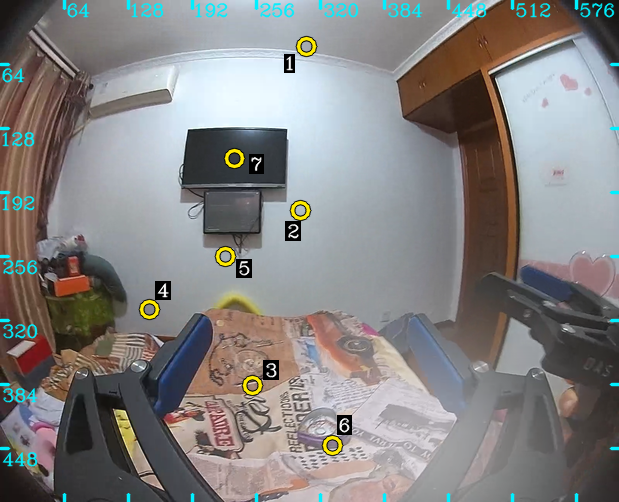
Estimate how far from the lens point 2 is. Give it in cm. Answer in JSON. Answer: {"answer_cm": 166}
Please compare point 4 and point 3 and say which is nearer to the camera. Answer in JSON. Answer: {"answer": "point 3"}
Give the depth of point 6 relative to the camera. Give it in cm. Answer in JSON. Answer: {"answer_cm": 32}
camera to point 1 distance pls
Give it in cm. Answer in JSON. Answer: {"answer_cm": 144}
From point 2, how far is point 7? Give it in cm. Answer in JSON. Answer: {"answer_cm": 59}
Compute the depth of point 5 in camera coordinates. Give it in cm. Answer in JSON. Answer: {"answer_cm": 156}
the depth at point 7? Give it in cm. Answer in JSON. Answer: {"answer_cm": 146}
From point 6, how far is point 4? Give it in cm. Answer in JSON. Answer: {"answer_cm": 166}
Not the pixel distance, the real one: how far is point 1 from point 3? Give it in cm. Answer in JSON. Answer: {"answer_cm": 226}
